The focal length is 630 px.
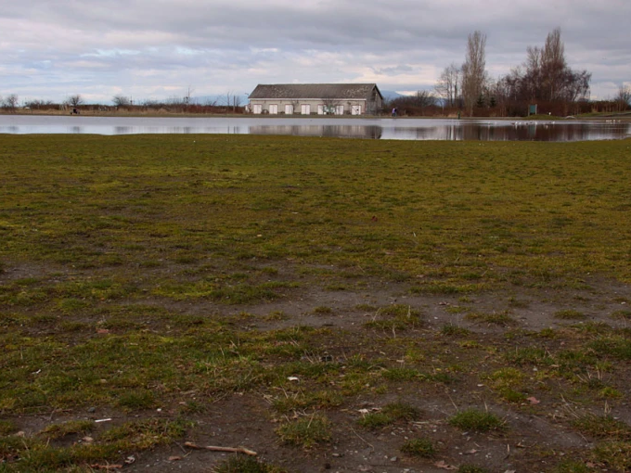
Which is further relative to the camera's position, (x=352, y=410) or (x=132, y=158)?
(x=132, y=158)

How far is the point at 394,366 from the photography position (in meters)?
4.51

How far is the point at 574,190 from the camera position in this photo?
14094mm

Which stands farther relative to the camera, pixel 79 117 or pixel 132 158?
pixel 79 117

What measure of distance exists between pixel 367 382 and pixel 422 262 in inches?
140

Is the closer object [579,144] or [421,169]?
[421,169]

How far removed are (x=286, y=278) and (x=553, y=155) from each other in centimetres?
1955

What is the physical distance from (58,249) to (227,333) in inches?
148

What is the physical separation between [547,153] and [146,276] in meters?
21.1

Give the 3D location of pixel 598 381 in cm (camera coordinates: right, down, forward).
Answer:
(189, 97, 430)

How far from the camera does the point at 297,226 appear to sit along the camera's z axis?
9.67 metres

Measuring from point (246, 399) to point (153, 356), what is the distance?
0.93 meters

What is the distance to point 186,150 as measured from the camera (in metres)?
23.3

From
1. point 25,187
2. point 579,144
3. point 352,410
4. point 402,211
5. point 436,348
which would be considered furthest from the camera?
point 579,144

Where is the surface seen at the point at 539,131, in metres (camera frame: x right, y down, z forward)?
(15.87, -7.46, 45.28)

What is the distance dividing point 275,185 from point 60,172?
5.97 metres

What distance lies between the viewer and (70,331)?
5023 millimetres

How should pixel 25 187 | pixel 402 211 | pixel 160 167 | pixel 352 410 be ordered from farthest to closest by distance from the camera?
pixel 160 167, pixel 25 187, pixel 402 211, pixel 352 410

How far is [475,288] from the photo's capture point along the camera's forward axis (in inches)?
256

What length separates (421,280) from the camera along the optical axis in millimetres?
6779

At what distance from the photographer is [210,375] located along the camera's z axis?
14.0 ft

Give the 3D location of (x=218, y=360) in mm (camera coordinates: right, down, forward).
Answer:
(-695, 887, 4494)

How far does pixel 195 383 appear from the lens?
4.12 meters
